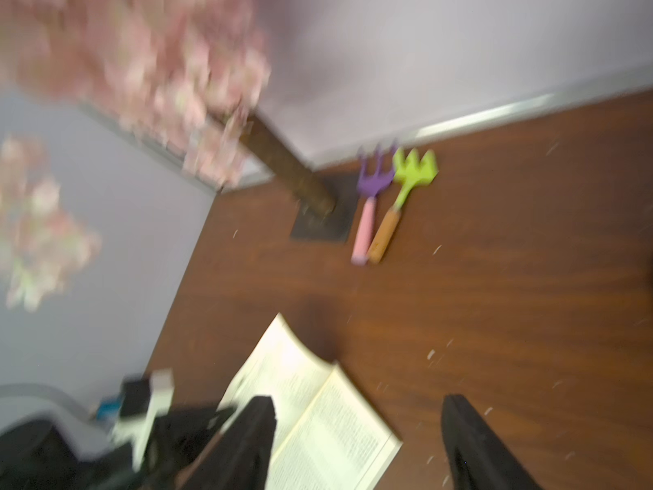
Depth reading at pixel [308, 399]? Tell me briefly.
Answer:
Looks like 0.396 m.
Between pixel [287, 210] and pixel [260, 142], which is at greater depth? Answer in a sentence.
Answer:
It would be pixel [287, 210].
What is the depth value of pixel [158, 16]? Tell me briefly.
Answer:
About 0.223 m.
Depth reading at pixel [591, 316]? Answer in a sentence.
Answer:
Pixel [591, 316] sits about 0.261 m away.
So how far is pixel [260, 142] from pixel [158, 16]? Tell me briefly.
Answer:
Just about 0.171 m.
